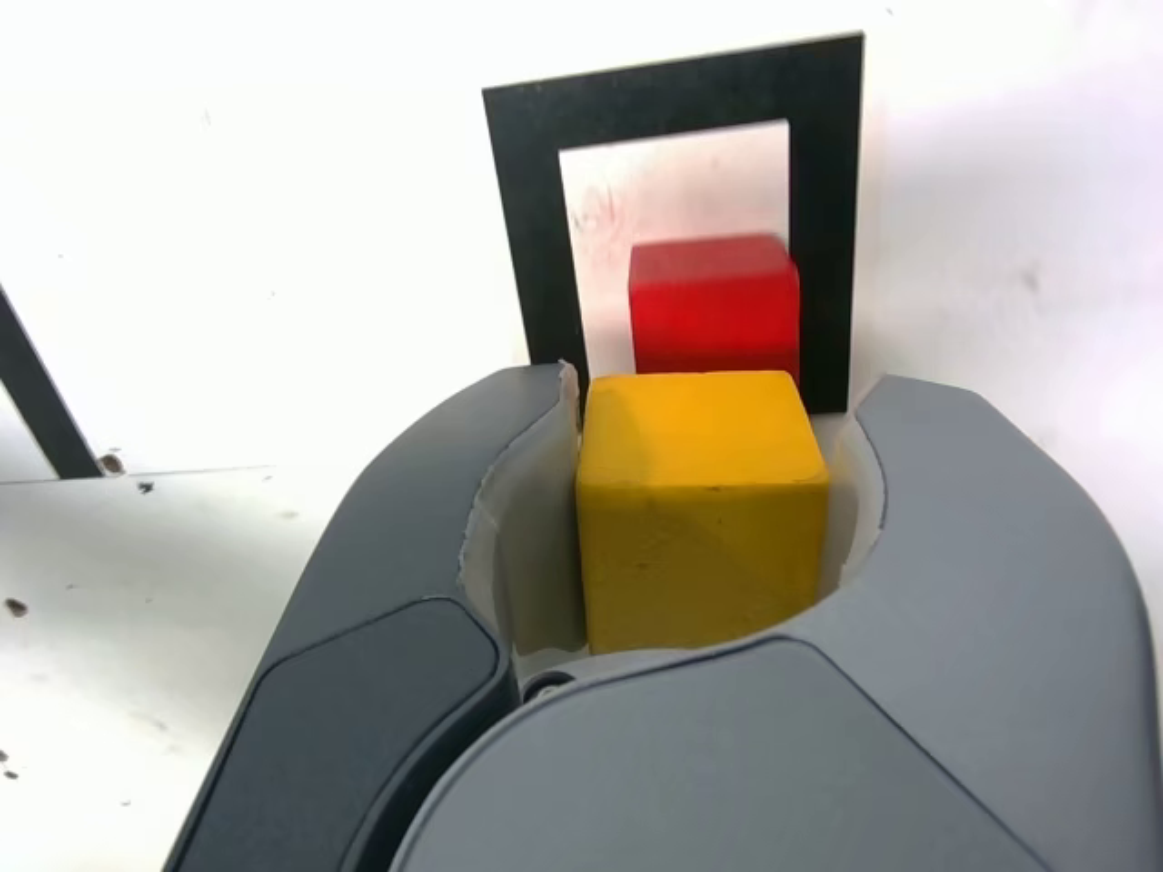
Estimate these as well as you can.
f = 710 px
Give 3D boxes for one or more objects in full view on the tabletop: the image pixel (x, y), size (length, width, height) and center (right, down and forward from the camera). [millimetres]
- red cube: [698, 304], [40, 26, 40], [34, -37, 188] mm

